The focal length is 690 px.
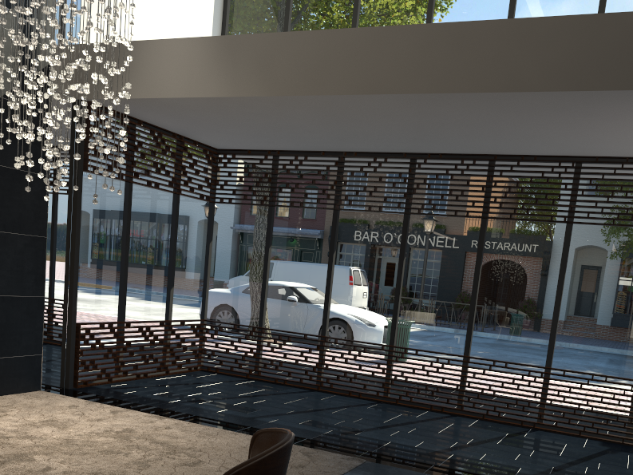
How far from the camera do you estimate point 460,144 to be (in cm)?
715

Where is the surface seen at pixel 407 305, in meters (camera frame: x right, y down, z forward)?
(1.03, 0.76, 7.79)

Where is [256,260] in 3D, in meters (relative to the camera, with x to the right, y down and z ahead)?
(-0.74, 0.29, 8.68)

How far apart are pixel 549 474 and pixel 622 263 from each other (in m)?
2.62

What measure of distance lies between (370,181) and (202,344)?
299 cm

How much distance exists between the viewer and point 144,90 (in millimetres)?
6648

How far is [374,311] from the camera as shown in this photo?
7957 mm

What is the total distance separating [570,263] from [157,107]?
4.36 m

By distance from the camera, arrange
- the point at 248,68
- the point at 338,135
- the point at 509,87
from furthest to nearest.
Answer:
the point at 338,135
the point at 248,68
the point at 509,87

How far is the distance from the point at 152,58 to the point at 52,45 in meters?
1.93

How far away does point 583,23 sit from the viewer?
506 centimetres

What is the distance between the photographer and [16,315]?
6.32 m

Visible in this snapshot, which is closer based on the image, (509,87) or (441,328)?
(509,87)

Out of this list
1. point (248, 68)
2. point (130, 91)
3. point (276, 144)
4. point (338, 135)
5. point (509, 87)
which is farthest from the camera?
point (276, 144)

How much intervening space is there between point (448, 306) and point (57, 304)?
407 centimetres

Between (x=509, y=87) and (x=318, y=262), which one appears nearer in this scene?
(x=509, y=87)

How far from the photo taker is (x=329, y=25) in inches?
336

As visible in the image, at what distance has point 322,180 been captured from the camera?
8.33 meters

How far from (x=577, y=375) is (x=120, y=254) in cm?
499

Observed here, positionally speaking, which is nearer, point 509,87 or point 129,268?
point 509,87

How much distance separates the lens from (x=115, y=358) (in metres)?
7.34

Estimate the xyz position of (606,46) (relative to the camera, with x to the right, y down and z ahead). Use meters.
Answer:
(1.95, -1.25, 4.98)

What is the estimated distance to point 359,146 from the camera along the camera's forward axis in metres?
7.83
